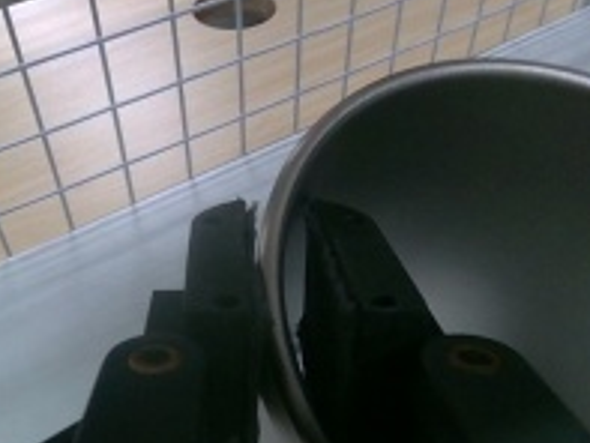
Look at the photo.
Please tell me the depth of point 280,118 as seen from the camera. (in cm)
29.7 cm

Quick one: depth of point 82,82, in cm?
31.7 cm

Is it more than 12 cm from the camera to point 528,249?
yes

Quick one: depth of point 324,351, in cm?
9.2 cm

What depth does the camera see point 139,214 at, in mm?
239 mm

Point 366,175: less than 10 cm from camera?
no

